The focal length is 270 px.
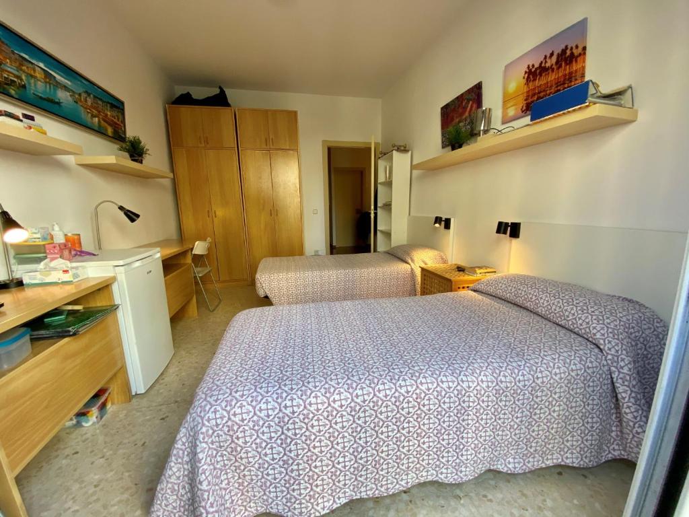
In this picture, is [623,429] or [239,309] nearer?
[623,429]

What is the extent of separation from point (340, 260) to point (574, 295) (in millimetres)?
2072

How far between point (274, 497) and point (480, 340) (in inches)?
38.7

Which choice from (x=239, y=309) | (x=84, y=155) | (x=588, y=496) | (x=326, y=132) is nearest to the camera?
(x=588, y=496)

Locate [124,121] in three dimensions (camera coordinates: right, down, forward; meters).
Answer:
(-2.10, -1.30, 2.56)

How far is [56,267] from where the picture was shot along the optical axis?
1.36 metres

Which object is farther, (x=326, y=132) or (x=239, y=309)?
(x=326, y=132)

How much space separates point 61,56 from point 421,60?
3208 millimetres

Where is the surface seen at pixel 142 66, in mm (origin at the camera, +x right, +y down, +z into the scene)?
(-2191, -2089, 2922)

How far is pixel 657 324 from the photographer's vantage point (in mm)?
1127

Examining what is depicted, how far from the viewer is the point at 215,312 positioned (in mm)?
3064

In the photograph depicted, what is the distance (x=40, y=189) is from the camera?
1.62 m

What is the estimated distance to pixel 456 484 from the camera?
3.81 ft

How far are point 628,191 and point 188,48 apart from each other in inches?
156

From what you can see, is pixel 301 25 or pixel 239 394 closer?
pixel 239 394

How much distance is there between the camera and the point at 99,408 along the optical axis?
1.53m

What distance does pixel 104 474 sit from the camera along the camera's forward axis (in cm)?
122

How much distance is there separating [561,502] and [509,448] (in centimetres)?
31

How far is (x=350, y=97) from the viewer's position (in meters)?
4.30

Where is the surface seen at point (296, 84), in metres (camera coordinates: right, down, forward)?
(-0.68, -2.46, 3.80)

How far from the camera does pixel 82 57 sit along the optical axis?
203cm

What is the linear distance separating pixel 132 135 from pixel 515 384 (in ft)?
12.1

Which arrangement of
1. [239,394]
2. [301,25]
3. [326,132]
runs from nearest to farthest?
[239,394] < [301,25] < [326,132]
